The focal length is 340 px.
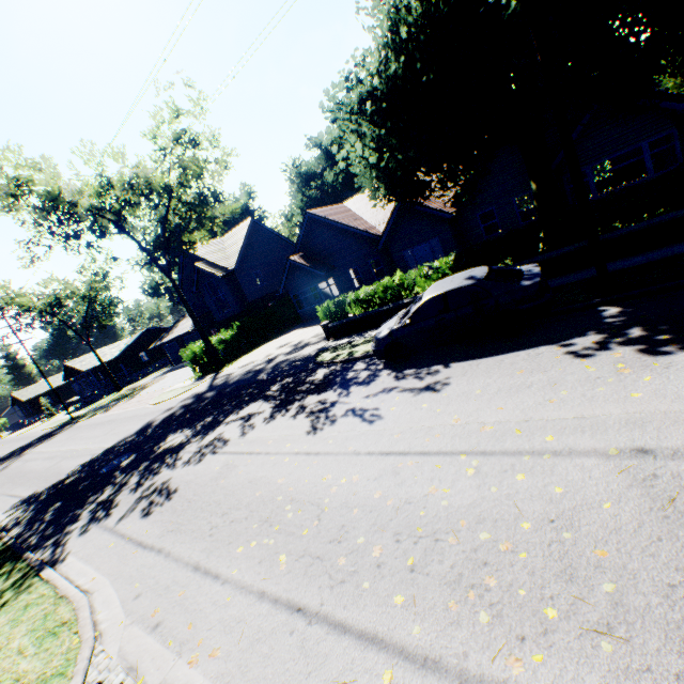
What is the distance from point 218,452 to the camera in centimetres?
948

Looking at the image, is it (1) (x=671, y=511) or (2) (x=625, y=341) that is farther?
(2) (x=625, y=341)

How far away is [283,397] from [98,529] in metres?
5.80

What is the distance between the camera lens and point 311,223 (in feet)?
86.9

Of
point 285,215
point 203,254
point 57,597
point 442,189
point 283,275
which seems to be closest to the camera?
point 57,597

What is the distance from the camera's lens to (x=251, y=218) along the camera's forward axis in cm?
3550

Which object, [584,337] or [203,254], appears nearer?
[584,337]

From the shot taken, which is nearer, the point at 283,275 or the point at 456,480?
the point at 456,480

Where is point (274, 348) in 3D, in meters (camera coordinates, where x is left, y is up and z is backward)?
(4.51, -0.46, -22.75)

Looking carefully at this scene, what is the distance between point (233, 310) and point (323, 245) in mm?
12301

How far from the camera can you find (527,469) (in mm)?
4320

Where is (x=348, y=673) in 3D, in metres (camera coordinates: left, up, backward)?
(-0.06, -2.94, -3.03)

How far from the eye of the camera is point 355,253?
25656 millimetres

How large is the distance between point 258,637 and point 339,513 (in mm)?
1724

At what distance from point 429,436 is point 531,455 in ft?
5.64

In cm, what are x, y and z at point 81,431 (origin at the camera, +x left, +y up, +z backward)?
(1939, -665, -2548)

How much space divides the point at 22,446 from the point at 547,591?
46084mm

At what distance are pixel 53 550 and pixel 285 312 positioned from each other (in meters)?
25.8

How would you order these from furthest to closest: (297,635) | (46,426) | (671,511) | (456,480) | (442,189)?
(46,426) → (442,189) → (456,480) → (297,635) → (671,511)

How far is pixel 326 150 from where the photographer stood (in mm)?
61656

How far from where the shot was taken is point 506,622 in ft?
9.50

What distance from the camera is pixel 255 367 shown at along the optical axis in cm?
1903

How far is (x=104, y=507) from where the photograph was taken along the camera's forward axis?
9.38 metres
